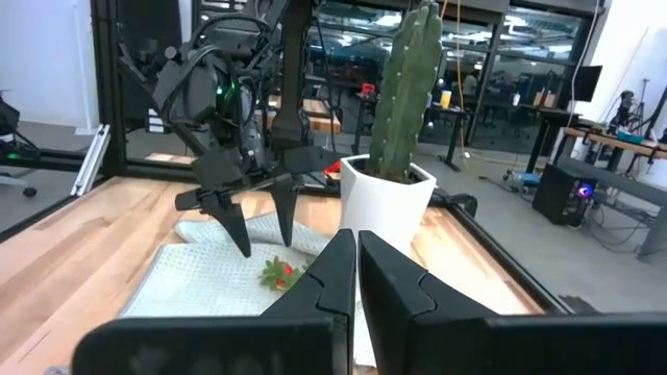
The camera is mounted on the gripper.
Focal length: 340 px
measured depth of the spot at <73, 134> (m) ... 3.58
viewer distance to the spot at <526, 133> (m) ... 4.86
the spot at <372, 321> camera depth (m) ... 0.08
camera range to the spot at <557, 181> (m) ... 3.12
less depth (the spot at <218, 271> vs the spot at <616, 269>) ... spot at <218, 271>
